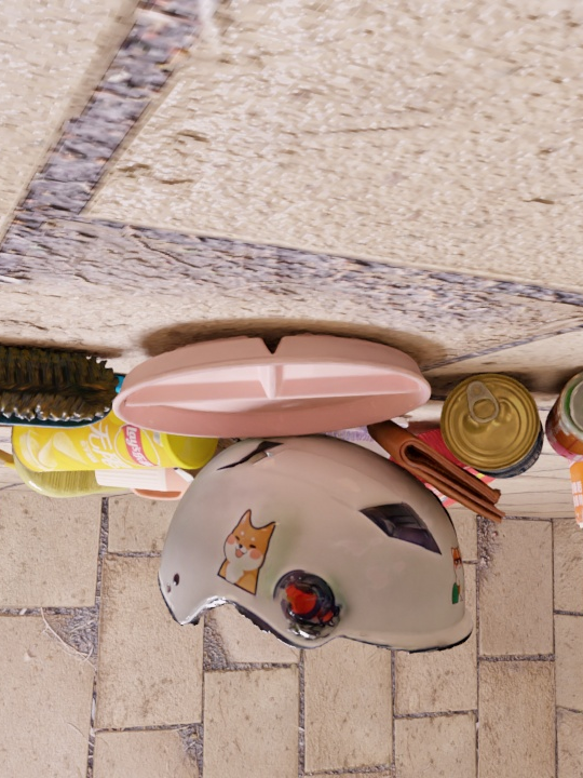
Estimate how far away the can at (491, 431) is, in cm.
81.0
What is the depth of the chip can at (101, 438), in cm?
93.4
